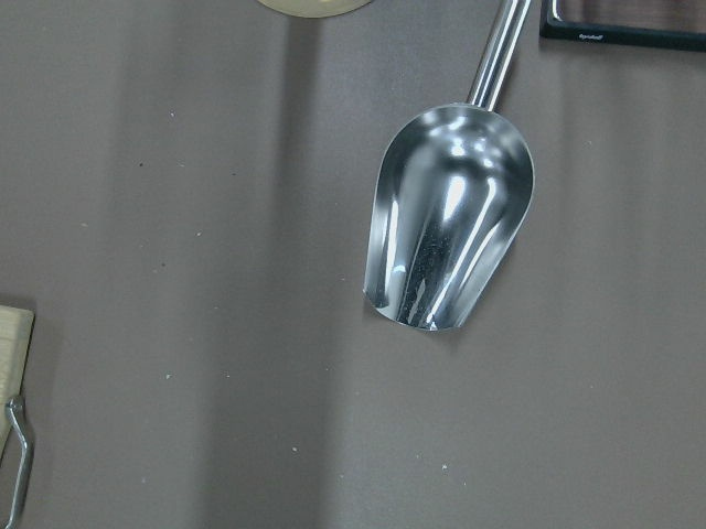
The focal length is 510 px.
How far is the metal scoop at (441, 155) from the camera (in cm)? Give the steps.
Physical span ≈ 9.1 cm
Edges: (390, 143), (533, 179)
Apparent span = sqrt((533 - 390)^2 + (179 - 143)^2) = 147 px
Depth = focal length * physical span / apparent span = 510 * 9.1 / 147 = 31.6 cm
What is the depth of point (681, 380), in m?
0.34
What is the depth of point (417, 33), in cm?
37.4
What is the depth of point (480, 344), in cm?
35.2
